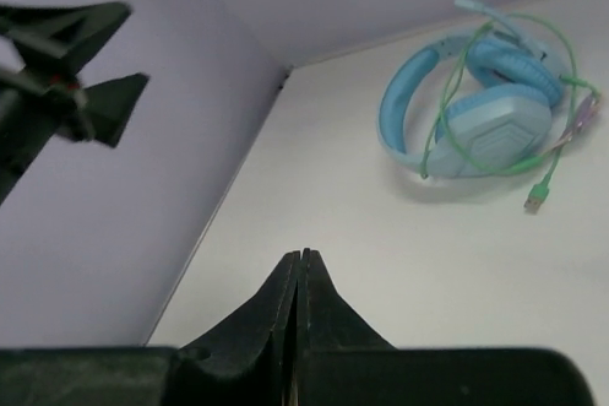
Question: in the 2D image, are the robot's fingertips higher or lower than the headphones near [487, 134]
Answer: Lower.

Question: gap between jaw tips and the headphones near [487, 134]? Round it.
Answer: 37cm.

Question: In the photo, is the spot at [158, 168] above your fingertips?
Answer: Yes.

